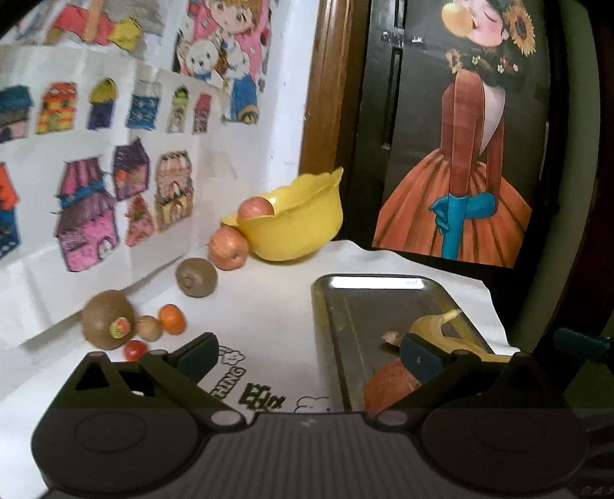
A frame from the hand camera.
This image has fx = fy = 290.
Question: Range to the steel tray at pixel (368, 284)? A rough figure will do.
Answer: 43 cm

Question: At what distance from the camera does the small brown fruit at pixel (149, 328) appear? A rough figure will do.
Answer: 26 cm

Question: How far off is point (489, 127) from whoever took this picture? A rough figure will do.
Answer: 70 cm

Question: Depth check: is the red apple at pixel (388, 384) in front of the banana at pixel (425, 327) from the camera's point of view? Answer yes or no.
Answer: yes

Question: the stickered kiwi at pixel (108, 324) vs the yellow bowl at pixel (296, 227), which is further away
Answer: the yellow bowl

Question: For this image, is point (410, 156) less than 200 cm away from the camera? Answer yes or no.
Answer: yes

